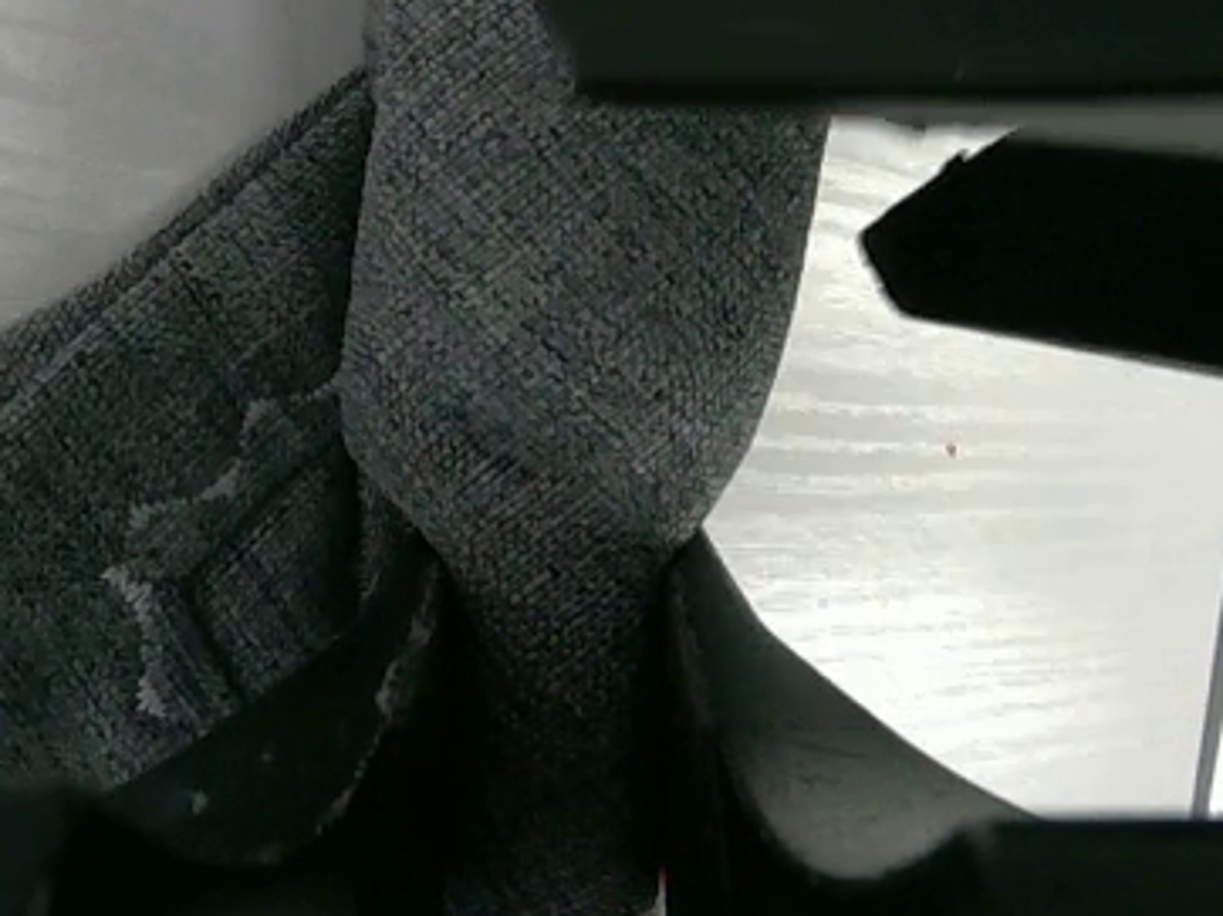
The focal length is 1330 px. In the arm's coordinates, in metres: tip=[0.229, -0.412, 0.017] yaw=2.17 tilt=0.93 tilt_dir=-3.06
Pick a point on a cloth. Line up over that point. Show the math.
Cloth: at (548, 346)
Spot straight below the gripper: (498, 532)
Error right in the picture ≈ -0.013 m, after correcting for the viewing angle (in raw pixels, the point is right of the landing spot)
Error up in the picture ≈ 0.025 m
Picture right, in the arm's axes = (cos(yaw), sin(yaw)) = (cos(2.17), sin(2.17)) = (-0.564, 0.826)
Picture up, in the arm's axes = (-sin(yaw), cos(yaw)) = (-0.826, -0.564)
Move = error right * picture right + error up * picture up = -0.013 * (-0.564, 0.826) + 0.025 * (-0.826, -0.564) = (-0.013, -0.025) m
Goal = tip + move = (0.229, -0.412) + (-0.013, -0.025) = (0.216, -0.437) m
Length of the move = sqrt((-0.013)^2 + (-0.025)^2) = 0.028 m
Lined up before moving (within 0.02 m)? 0.028 >= 0.02, so no
